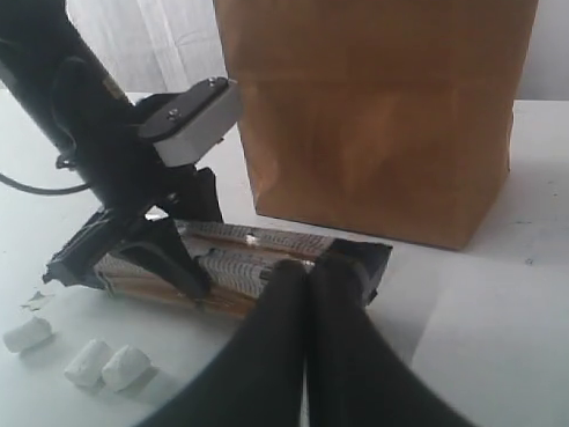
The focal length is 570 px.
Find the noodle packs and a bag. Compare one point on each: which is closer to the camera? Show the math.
Noodle packs: pixel (241, 258), depth ≈ 38.3 cm
Bag: pixel (379, 73), depth ≈ 43.4 cm
Depths: 38.3 < 43.4
Closer: noodle packs
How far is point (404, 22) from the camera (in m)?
0.407
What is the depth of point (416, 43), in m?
0.409
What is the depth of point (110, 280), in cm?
47.8
